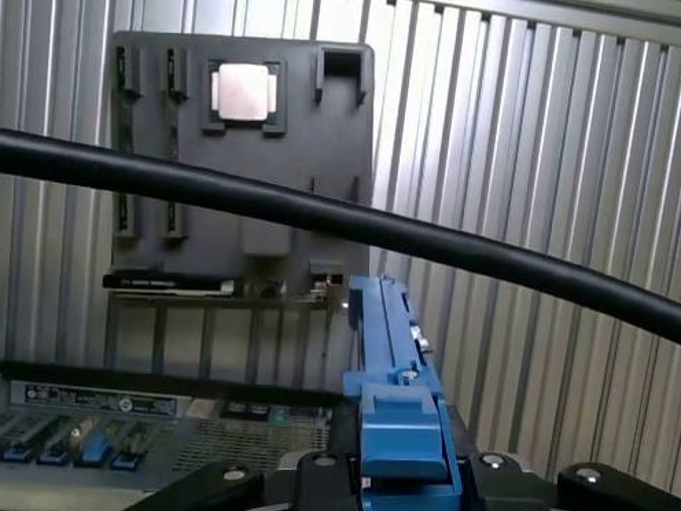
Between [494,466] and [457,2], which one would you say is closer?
[494,466]

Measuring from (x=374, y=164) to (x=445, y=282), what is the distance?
4.60 inches

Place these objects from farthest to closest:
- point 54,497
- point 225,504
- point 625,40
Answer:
1. point 625,40
2. point 54,497
3. point 225,504

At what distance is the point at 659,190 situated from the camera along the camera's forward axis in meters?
0.472

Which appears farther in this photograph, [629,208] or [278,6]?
[629,208]

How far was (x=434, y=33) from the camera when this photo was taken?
1.482 ft

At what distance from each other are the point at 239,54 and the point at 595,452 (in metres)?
0.462

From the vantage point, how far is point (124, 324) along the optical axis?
44.5 centimetres

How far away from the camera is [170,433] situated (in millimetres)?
368

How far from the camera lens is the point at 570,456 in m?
0.478

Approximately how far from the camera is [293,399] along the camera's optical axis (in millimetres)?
443

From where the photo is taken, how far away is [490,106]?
45.7 cm

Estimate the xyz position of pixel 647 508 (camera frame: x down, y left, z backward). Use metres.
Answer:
(0.044, -0.054, -0.090)

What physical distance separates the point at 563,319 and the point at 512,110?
0.187 meters

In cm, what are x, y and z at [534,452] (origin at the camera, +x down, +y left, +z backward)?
(17.9, -17.6, -47.5)

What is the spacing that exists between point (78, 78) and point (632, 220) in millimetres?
477

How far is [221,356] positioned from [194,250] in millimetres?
92

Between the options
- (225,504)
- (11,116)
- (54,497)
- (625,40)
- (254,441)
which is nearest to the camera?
(225,504)

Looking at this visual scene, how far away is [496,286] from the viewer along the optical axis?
465 mm

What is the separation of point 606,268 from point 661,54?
7.59 inches

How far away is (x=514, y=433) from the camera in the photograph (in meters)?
0.473

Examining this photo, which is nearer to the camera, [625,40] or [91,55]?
[91,55]

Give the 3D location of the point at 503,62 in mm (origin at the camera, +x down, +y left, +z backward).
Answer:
(-162, -137, -456)
